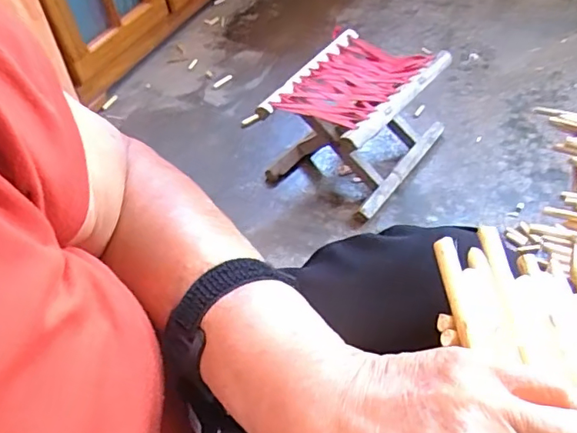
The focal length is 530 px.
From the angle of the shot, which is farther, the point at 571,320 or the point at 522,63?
the point at 522,63

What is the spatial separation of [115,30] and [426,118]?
2.350 ft

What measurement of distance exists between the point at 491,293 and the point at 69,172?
207 millimetres

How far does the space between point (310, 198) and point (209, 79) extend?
0.46 m

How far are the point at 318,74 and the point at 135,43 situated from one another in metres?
0.55

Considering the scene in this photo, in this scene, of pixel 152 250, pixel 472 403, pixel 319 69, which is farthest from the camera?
pixel 319 69

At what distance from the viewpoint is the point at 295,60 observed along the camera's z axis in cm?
130.2

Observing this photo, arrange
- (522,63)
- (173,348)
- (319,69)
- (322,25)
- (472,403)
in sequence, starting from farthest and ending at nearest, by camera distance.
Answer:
(322,25)
(522,63)
(319,69)
(173,348)
(472,403)

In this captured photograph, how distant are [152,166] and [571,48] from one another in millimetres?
1227

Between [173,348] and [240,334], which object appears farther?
[173,348]

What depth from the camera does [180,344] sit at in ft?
0.85

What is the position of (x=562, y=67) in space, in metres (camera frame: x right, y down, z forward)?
(0.611, -0.330, 1.189)

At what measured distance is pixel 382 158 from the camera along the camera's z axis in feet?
3.47

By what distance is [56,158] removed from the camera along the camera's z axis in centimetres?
24.6

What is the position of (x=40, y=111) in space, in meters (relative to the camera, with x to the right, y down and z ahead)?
(-0.110, -0.046, 0.241)

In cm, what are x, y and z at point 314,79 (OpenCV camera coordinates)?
(4.5, -23.6, 93.8)

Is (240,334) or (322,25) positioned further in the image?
(322,25)

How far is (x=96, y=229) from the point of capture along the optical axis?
0.29 meters

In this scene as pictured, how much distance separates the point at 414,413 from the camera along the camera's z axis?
0.18 m

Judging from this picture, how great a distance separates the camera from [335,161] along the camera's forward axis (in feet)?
3.34

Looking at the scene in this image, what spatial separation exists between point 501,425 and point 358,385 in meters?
0.06

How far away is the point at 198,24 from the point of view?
1.43 m

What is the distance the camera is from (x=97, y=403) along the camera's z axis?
0.21 meters
